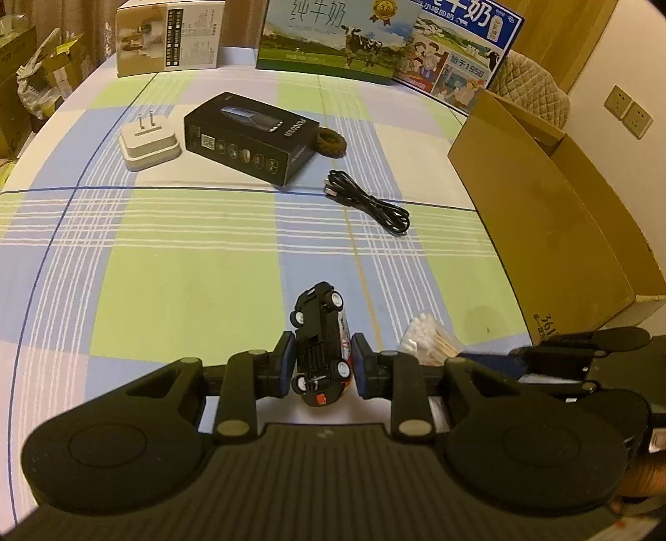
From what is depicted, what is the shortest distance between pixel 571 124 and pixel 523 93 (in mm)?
271

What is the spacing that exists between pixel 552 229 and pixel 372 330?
207mm

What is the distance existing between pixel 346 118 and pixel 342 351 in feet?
1.247

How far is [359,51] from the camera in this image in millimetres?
477

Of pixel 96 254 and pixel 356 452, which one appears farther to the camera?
pixel 96 254

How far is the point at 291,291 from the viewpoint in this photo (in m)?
0.241

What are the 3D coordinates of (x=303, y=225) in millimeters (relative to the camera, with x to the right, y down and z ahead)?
(-19, -36, 284)

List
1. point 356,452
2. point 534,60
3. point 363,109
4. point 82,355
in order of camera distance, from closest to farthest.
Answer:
point 356,452
point 82,355
point 363,109
point 534,60

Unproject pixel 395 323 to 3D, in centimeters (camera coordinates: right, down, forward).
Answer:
(5.8, 4.9, 24.6)

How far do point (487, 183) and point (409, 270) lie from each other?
0.181 meters

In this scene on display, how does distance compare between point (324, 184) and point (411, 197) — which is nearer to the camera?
point (324, 184)

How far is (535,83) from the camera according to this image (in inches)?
23.63

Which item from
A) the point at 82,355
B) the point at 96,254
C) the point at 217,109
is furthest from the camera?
the point at 217,109

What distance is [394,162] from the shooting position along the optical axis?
15.15 inches

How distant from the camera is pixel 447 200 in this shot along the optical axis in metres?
0.368

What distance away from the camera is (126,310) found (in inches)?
7.64

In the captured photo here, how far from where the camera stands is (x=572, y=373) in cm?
13.4

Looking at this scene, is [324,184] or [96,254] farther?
[324,184]

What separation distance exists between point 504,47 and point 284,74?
44.4cm

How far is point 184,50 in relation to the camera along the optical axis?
385 millimetres

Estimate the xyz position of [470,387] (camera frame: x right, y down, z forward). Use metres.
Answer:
(0.041, 0.034, 0.075)

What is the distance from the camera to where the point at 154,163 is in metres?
0.279

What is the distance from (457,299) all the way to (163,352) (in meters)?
0.255
